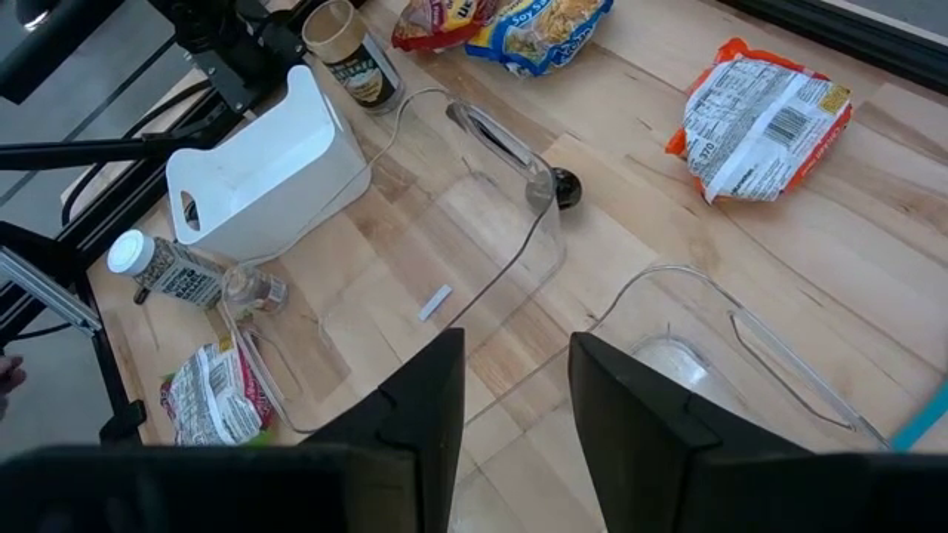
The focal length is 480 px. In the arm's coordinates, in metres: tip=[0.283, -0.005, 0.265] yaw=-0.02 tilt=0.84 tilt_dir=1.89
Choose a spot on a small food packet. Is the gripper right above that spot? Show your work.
Small food packet: pixel (768, 111)
Spot straight below the gripper: (625, 442)
Offset right in the picture: about 0.136 m
Offset up in the picture: about 0.228 m
Picture right, in the arm's axes = (cos(yaw), sin(yaw)) = (cos(-0.02), sin(-0.02)) = (1.000, -0.020)
Picture up, in the arm's axes = (-sin(yaw), cos(yaw)) = (0.020, 1.000)
Move = offset right * picture right + offset up * picture up = 0.136 * (1.000, -0.020) + 0.228 * (0.020, 1.000) = (0.141, 0.225) m
New position = tip + move = (0.283, -0.005) + (0.141, 0.225) = (0.424, 0.220) m
Distance to move = sqrt(0.141^2 + 0.225^2) = 0.266 m
Lined up (within 0.02 m)? 0.266 >= 0.02, so no
